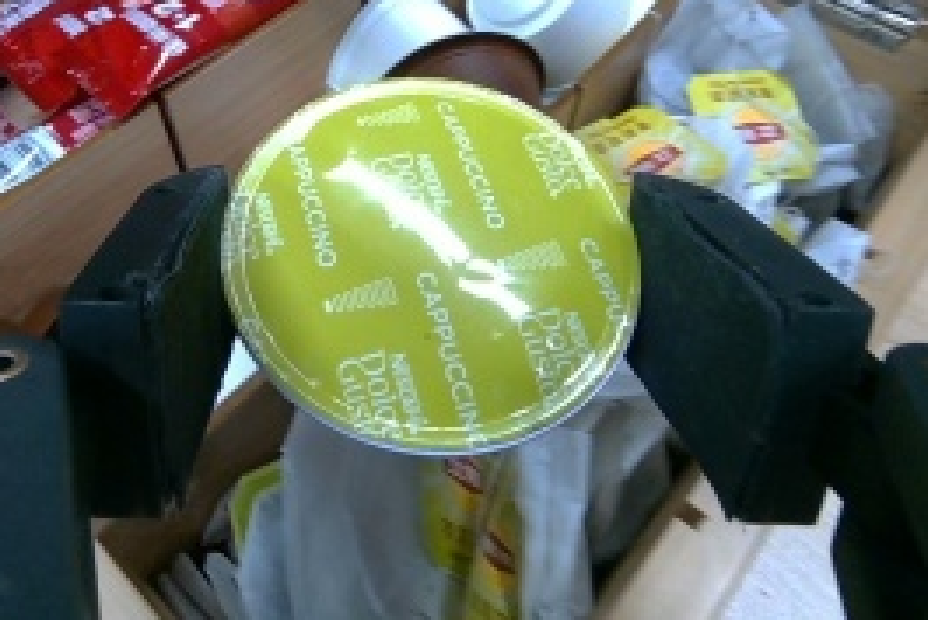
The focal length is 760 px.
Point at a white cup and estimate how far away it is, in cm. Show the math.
Position in the image: (407, 19)
Opposite edges: (334, 58), (439, 1)
Size in pixels = √((439 - 334)² + (58 - 1)²) = 119 px
Actual size ≈ 3.5 cm
Distance from the camera = focal length · actual size / size in pixels = 760 · 3.5 / 119 = 22.4 cm
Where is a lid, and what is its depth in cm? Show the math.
Position in the image: (432, 271)
Opposite edges: (225, 266), (635, 266)
Size in pixels = 635 - 225 = 410 px
Actual size ≈ 4.6 cm
Distance from the camera = focal length · actual size / size in pixels = 760 · 4.6 / 410 = 8.5 cm
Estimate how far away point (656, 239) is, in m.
0.086
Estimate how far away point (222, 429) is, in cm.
13.4
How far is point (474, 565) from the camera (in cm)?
11.9
